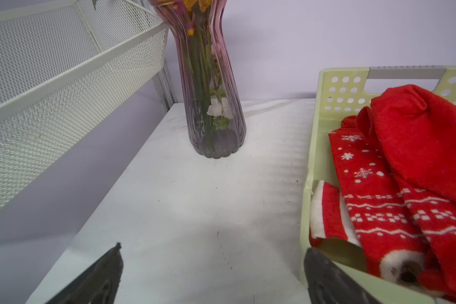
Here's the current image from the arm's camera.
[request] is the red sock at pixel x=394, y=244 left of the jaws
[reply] no
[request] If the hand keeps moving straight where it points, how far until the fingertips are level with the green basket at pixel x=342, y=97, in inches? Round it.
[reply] It's 10in.
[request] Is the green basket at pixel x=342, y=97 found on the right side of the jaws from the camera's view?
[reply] yes
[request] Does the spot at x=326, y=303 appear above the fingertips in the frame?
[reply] No.
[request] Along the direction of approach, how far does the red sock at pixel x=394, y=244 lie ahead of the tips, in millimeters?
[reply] Something like 36mm.
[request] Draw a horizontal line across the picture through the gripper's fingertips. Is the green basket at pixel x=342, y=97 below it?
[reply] No.
